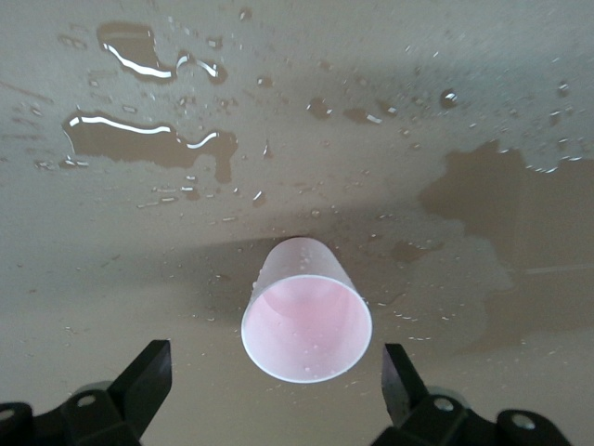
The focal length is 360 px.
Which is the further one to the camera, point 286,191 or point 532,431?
point 286,191

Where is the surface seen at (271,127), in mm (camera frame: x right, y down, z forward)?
(-20, -69, 252)

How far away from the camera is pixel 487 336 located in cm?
32.5

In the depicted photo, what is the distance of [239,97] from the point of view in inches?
9.59

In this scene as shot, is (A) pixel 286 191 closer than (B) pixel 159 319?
Yes

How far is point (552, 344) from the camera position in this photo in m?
0.330

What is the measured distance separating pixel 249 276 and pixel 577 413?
362 millimetres

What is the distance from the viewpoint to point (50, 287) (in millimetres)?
289

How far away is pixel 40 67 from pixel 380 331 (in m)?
0.322

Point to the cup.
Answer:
(307, 317)

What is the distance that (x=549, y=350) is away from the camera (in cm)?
33.3

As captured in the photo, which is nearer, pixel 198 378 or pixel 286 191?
pixel 286 191

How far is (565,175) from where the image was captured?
272mm

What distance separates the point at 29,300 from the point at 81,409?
0.251 metres

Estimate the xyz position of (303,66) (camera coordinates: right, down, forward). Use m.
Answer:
(0.002, -0.107, 0.238)

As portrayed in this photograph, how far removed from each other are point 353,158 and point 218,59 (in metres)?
0.113

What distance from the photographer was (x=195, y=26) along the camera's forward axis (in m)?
0.227

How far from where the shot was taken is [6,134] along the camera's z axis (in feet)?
0.806
